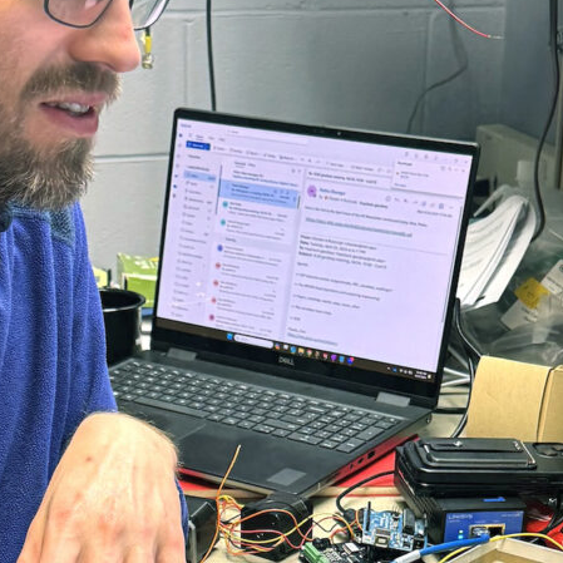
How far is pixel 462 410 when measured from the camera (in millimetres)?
1549

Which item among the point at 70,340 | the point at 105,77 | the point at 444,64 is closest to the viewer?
the point at 105,77

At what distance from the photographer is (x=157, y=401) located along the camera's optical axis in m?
1.50

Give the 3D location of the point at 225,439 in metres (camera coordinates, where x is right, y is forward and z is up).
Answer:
(-0.06, 1.41, -0.18)

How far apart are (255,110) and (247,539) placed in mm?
1114

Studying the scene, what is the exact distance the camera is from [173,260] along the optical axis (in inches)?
63.4

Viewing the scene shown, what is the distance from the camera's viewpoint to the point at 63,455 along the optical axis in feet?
3.37

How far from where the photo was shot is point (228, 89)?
2164mm

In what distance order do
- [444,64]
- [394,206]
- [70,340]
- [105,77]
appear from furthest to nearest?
[444,64], [394,206], [70,340], [105,77]

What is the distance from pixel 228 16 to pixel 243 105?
6.2 inches

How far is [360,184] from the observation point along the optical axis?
1.49m

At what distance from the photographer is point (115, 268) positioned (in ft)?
6.98

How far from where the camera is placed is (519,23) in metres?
2.17

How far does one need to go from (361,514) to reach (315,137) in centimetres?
49

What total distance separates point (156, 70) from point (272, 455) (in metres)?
0.94

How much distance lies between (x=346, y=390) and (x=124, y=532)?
64 cm

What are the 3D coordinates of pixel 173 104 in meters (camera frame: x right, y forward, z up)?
(-0.19, 2.14, 0.31)

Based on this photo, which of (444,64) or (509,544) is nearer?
(509,544)

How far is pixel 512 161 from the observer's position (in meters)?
2.00

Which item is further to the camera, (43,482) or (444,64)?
(444,64)

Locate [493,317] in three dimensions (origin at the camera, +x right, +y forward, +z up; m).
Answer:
(0.29, 1.71, -0.05)

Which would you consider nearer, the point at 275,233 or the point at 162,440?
the point at 162,440

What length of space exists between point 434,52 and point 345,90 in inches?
7.0
